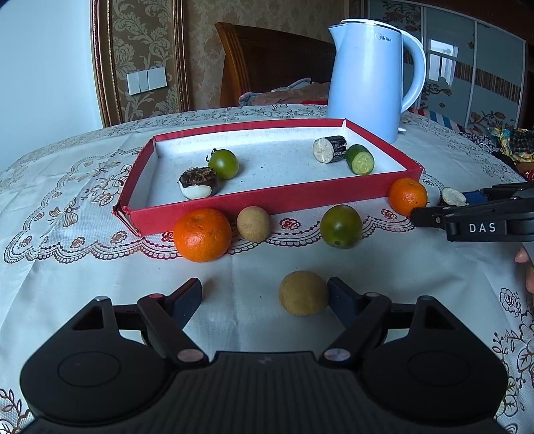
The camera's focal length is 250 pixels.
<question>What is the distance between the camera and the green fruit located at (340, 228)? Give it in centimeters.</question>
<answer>It's roughly 18.3 centimetres from the lens.</answer>
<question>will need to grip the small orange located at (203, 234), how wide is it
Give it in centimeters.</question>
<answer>Best guess: 4.3 centimetres.</answer>
